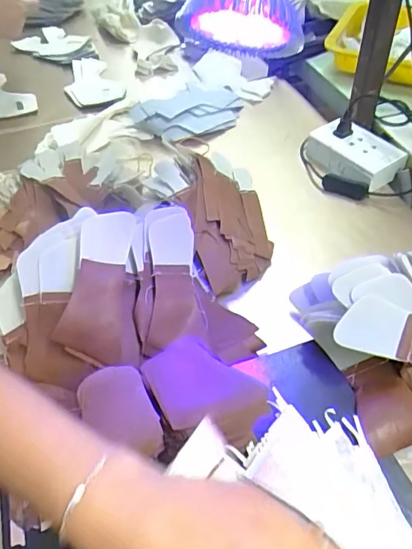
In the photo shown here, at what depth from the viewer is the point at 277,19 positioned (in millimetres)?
310

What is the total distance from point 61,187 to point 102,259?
21.1 cm

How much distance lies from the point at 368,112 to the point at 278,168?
145 mm

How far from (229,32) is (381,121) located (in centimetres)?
42.8

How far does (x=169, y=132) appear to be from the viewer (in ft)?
2.39

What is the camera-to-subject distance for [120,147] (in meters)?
0.73

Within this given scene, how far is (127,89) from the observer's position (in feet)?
2.92

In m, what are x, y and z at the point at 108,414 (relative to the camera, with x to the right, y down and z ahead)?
(-0.074, 0.106, 0.354)

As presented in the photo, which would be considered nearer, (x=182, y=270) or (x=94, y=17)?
(x=182, y=270)

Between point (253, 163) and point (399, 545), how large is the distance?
1.707 feet

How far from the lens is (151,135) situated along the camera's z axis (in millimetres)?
746

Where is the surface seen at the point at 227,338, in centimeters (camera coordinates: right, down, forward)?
(2.1, 6.4, 46.6)

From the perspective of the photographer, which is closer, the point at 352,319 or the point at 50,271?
the point at 352,319

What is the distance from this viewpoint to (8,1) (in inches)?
28.04

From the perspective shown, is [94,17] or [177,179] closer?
[177,179]

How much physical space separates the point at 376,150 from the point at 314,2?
0.46 metres

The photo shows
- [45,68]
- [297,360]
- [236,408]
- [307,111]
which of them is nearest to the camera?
[236,408]

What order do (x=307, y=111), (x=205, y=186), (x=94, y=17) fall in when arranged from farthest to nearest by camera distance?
(x=94, y=17)
(x=307, y=111)
(x=205, y=186)

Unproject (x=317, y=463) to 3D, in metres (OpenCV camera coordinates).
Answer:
(0.084, 0.143, 0.354)

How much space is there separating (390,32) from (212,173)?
28.9cm

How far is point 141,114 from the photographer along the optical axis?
0.76 m

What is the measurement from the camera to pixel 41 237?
0.46 meters

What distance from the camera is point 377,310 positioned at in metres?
0.40
